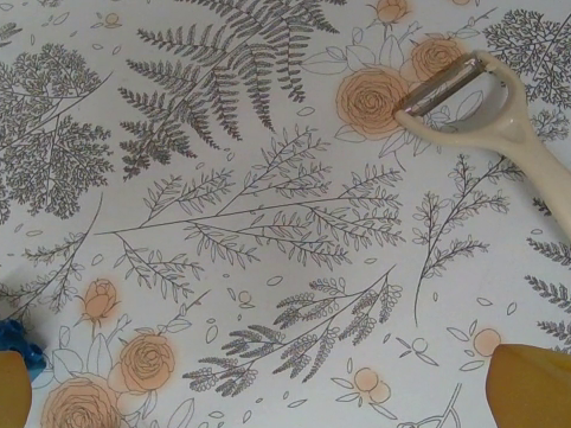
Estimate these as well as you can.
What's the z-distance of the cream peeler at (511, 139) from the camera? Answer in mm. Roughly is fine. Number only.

218

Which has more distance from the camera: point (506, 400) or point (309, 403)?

point (309, 403)

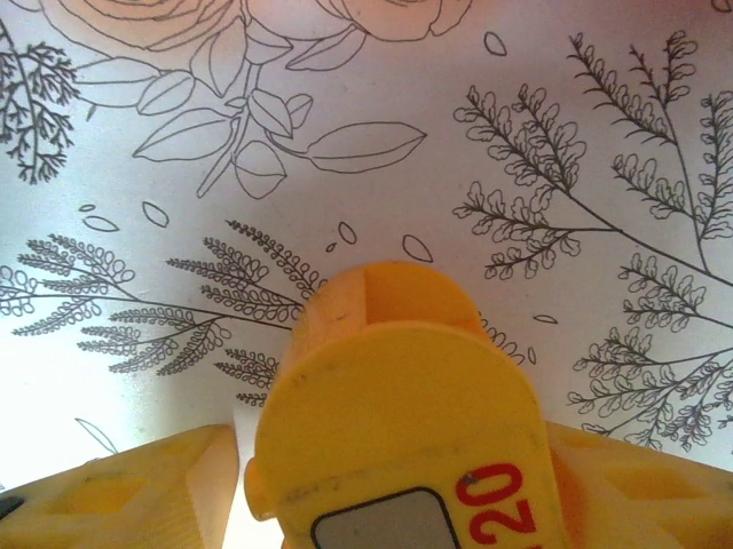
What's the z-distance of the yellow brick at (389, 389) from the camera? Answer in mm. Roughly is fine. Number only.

56

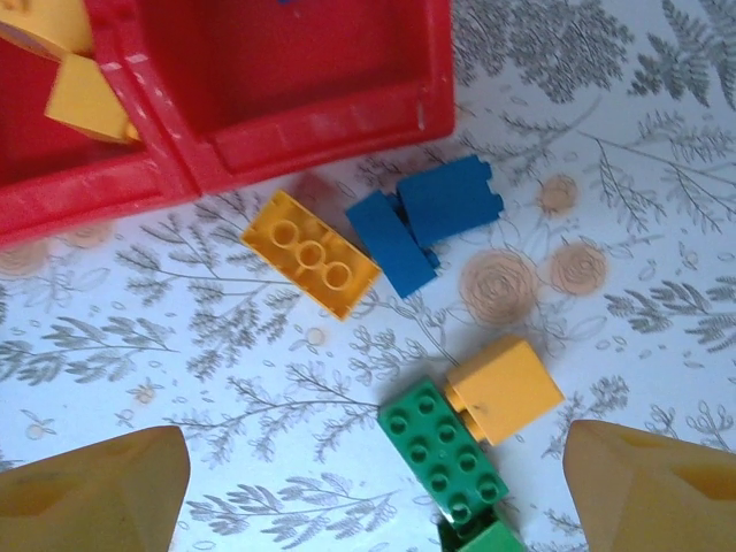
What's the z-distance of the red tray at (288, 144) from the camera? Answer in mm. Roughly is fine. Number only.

198

